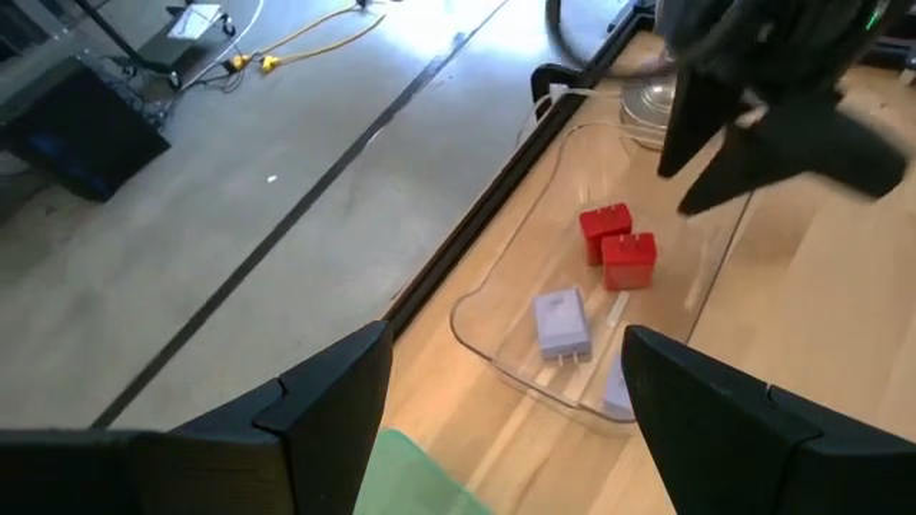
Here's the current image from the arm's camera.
Prompt: How much reach is still needed along the approach axis to get level with the red block at (606, 222), in m?
Response: 0.324

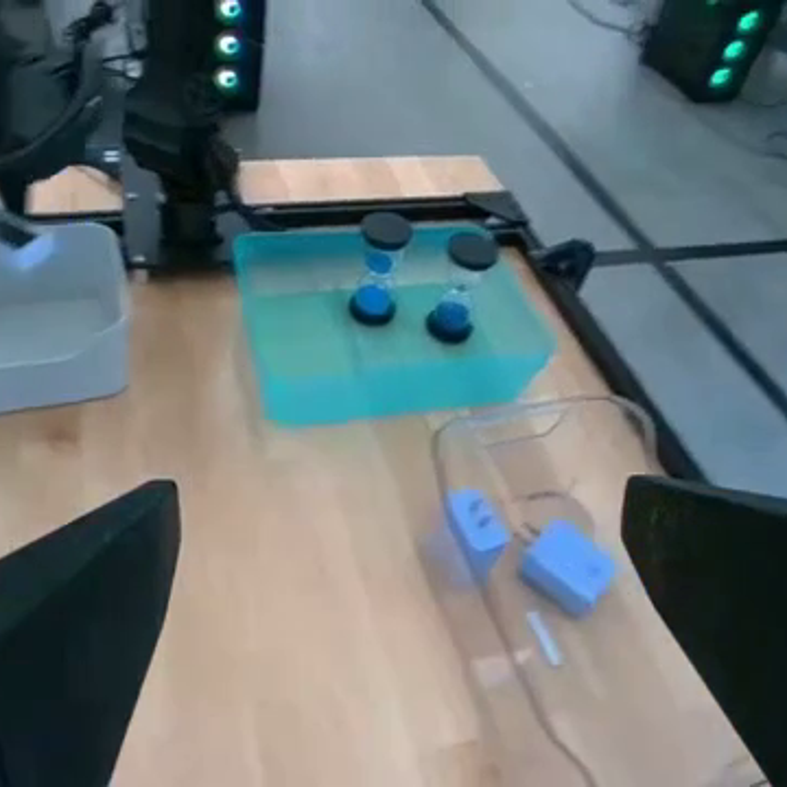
Prompt: How much reach is still needed along the approach axis to get level with the block at (562, 569), in m?
Response: 0.329

